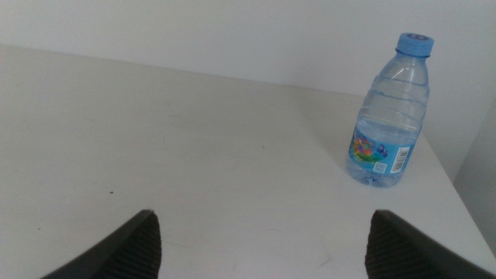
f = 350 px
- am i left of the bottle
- Yes
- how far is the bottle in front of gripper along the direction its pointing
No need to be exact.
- 244mm
